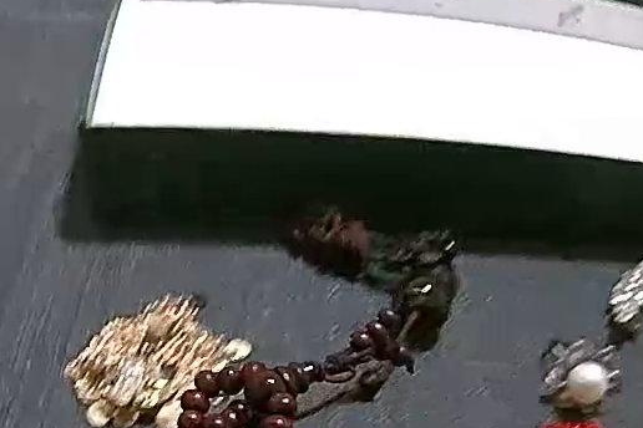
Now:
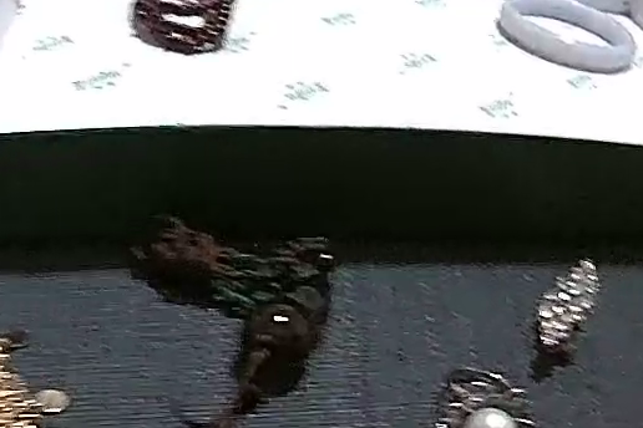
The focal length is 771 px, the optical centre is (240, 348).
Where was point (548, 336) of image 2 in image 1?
[621, 316]
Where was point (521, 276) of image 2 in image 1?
[590, 270]
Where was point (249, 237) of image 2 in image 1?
[386, 226]
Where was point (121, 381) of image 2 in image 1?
[290, 335]
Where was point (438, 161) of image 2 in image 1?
[535, 173]
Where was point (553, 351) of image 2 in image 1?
[624, 328]
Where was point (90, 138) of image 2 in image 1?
[265, 136]
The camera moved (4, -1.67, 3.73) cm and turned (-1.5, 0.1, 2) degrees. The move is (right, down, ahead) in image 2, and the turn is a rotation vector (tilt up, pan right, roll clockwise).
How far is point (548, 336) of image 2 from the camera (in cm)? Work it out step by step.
Match in image 1: (621, 316)
Lens distortion: too large to triangulate
Depth ≈ 17.8 cm
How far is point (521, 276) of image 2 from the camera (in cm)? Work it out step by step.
Match in image 1: (590, 270)
Lens distortion: too large to triangulate
Depth ≈ 20.1 cm
